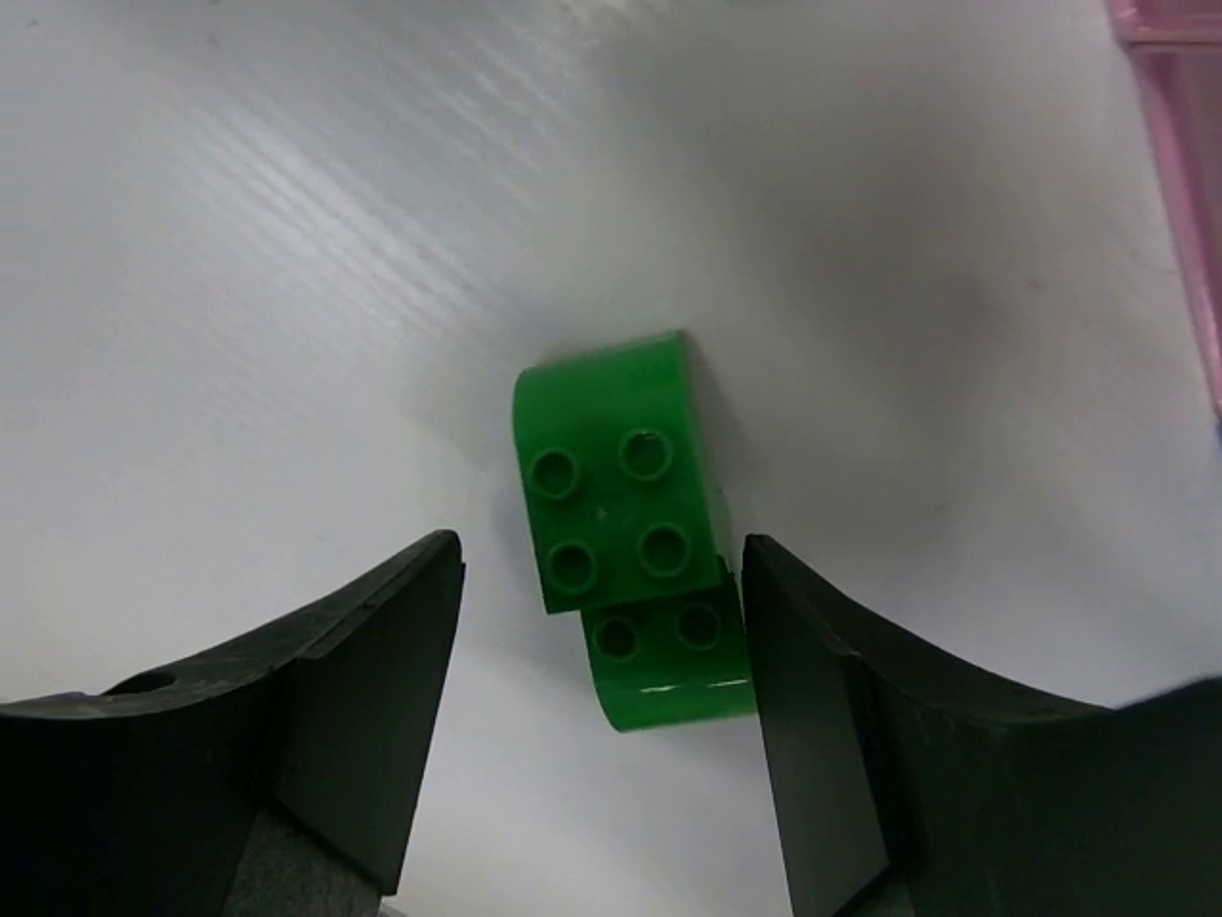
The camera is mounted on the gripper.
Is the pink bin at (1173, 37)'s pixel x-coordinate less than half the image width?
no
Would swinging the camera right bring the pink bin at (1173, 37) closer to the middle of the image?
yes
